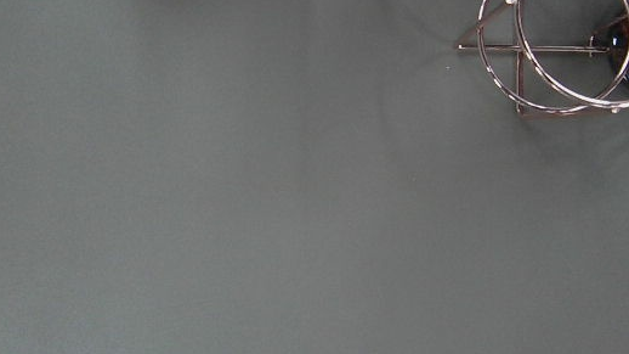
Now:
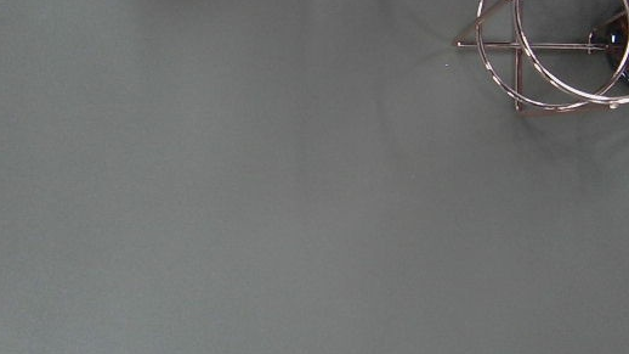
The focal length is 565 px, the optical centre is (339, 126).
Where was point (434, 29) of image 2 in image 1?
[434, 32]
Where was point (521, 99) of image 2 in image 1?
[522, 102]
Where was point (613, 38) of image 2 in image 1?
[615, 41]
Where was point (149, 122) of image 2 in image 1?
[150, 124]
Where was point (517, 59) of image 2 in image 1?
[519, 61]
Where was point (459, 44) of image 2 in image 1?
[460, 47]
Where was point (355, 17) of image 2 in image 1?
[356, 20]
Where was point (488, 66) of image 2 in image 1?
[489, 68]
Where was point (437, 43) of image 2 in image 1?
[438, 45]
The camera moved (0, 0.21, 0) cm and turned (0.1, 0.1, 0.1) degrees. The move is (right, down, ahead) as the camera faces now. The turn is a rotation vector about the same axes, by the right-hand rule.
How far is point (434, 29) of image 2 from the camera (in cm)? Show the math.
In image 1: (434, 32)
Lens distortion: small
Corrected for the turn = (434, 32) rotated by (-0.1, -0.1, -0.1) degrees = (433, 33)
Parallax in y = 33 - 29 = 4 px, too small to triangulate
Estimated depth ≈ 36.3 cm
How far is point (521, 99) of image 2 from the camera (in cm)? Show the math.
In image 1: (522, 102)
Lens distortion: small
Corrected for the turn = (522, 102) rotated by (-0.1, -0.1, -0.1) degrees = (521, 103)
Parallax in y = 103 - 99 = 4 px, too small to triangulate
Estimated depth ≈ 30.7 cm
